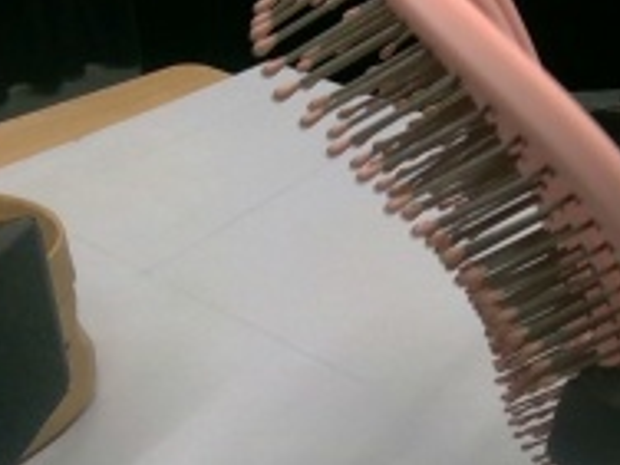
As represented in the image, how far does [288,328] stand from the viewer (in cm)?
34.1

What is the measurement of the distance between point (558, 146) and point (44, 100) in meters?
2.471

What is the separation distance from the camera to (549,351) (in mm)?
112

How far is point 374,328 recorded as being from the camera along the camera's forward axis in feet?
1.122

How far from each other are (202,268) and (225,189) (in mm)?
85

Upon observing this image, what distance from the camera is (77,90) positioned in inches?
96.04

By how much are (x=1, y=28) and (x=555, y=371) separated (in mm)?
2348

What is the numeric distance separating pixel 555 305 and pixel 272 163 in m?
0.382

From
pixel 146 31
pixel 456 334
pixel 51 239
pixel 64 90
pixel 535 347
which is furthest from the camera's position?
pixel 64 90

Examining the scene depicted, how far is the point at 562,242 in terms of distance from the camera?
0.100 meters

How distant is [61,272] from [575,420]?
0.642ft

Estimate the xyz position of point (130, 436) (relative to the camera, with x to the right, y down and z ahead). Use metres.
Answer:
(-0.070, 0.080, 0.283)

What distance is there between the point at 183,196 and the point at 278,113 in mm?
135

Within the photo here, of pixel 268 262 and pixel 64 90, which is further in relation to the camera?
pixel 64 90

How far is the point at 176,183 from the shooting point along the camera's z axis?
457mm

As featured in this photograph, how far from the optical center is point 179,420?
0.951ft

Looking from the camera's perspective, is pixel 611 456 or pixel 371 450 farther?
pixel 371 450

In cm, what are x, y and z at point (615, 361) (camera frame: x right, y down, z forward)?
(4.9, 2.1, 10.9)

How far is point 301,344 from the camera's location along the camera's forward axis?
0.330 meters

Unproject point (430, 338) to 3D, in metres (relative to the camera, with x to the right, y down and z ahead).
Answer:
(0.058, 0.051, 0.337)

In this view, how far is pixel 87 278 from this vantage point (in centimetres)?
37.1

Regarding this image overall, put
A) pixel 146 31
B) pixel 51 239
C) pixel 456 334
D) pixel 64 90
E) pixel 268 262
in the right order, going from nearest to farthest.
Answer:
pixel 51 239, pixel 456 334, pixel 268 262, pixel 146 31, pixel 64 90
